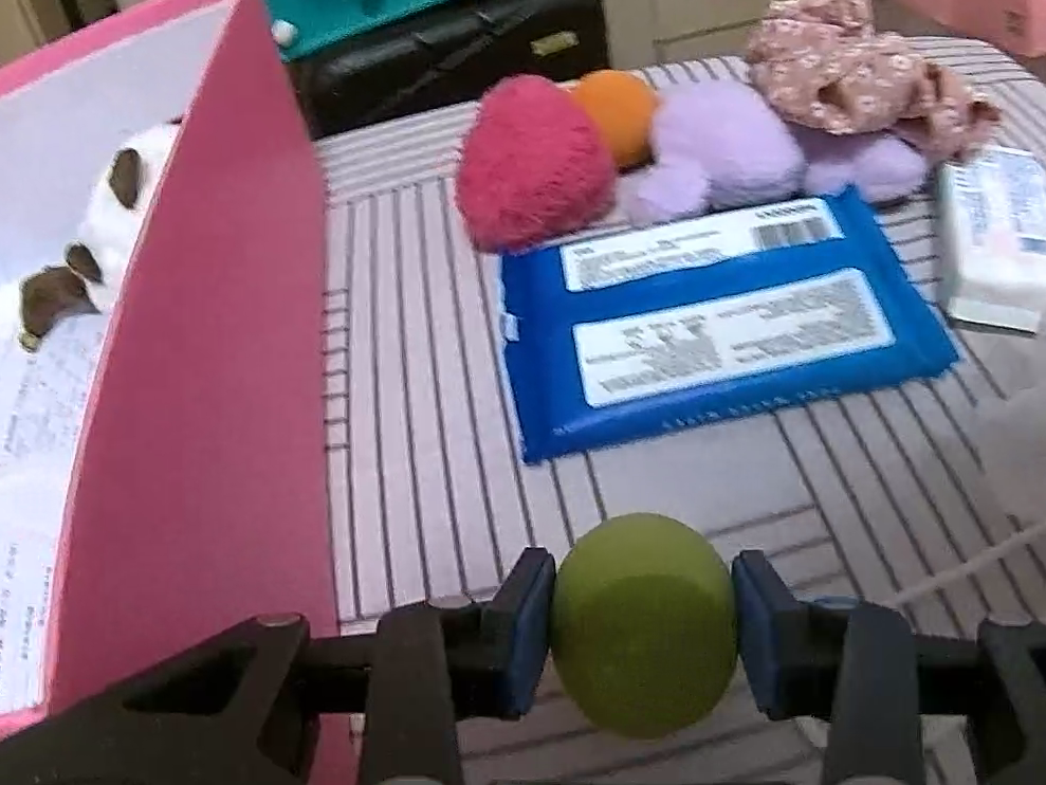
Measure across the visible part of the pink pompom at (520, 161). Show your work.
Actual size: about 5.4 cm
Endpoints: (456, 186), (598, 133)
Apparent size = sqrt((598 - 456)^2 + (186 - 133)^2) = 152 px
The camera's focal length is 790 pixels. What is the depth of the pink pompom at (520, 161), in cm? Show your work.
Distance from the camera = focal length * actual size / apparent size = 790 * 5.4 / 152 = 28.1 cm
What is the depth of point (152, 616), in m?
0.10
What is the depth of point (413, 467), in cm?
22.7
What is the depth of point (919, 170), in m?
0.27
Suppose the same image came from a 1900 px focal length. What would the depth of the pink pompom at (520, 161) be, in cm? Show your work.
Distance from the camera = focal length * actual size / apparent size = 1900 * 5.4 / 152 = 67.5 cm
